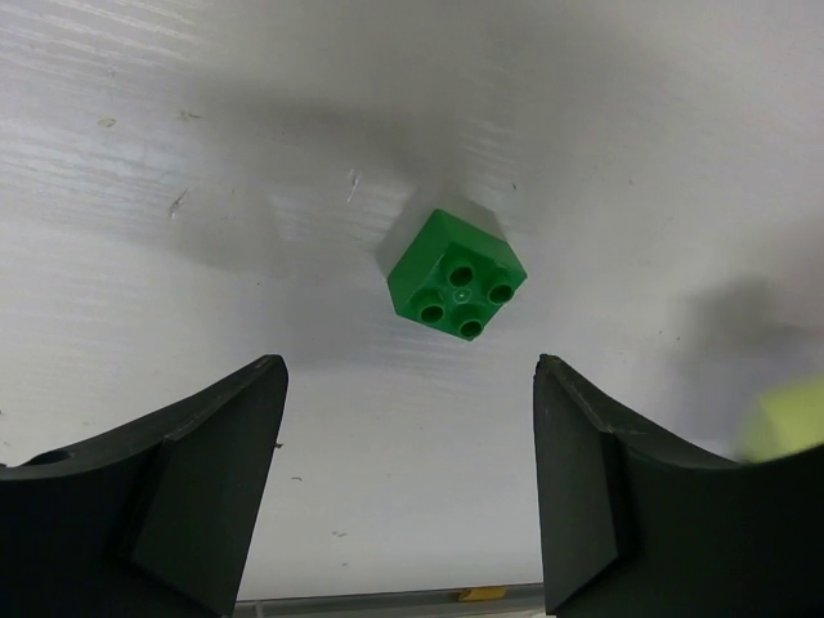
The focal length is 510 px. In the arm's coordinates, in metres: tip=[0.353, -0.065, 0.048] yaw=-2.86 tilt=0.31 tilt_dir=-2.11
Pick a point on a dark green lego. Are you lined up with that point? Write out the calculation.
Dark green lego: pixel (458, 273)
Spot straight below the gripper: (371, 296)
Gap right in the image ≈ 0.025 m
Gap up in the image ≈ 0.020 m
Image right, in the arm's axes = (cos(yaw), sin(yaw)) = (cos(-2.86), sin(-2.86)) = (-0.961, -0.278)
Image up, in the arm's axes = (-sin(yaw), cos(yaw)) = (0.278, -0.961)
Move = gap right × image right + gap up × image up = 0.025 × (-0.961, -0.278) + 0.020 × (0.278, -0.961) = (-0.018, -0.026) m
Target = tip + move = (0.353, -0.065) + (-0.018, -0.026) = (0.335, -0.091) m
Distance to move = √((-0.018)² + (-0.026)²) = 0.032 m
Lined up (within 0.02 m)? 0.032 ≥ 0.02, so no
